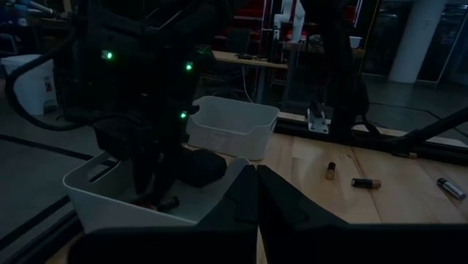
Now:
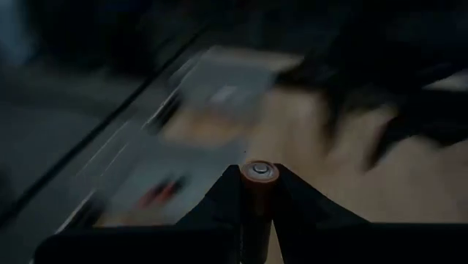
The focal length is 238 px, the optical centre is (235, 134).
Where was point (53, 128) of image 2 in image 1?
[51, 174]
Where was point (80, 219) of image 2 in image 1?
[56, 229]
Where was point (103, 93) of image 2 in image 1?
hidden
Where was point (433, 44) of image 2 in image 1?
moved
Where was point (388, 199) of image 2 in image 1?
hidden
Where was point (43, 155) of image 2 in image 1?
[32, 200]
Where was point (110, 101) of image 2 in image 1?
hidden
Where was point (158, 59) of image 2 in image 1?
hidden
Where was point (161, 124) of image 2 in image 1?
hidden
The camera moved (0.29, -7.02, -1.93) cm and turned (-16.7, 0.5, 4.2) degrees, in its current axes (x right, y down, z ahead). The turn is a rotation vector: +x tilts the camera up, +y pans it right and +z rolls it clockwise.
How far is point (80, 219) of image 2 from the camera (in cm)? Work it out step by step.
Match in image 1: (56, 229)
Lens distortion: small
Corrected for the turn = (56, 229) rotated by (16.7, -0.5, -4.2) degrees = (71, 167)
Disparity in y = 167 - 219 = -52 px
Pixels from centre = 167 - 134 = 33 px
Depth = (focal length × move down - pixels from centre × move ahead) / disparity = (238 × (-7.02) - 33 × (-1.93)) / (-52) = (-1670.76 - (-63.69)) / (-52) = -1607.07 / (-52) = 30.9 cm
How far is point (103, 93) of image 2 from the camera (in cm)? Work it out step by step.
Match in image 1: hidden, so can't triangulate
Depth ≈ 213.5 cm
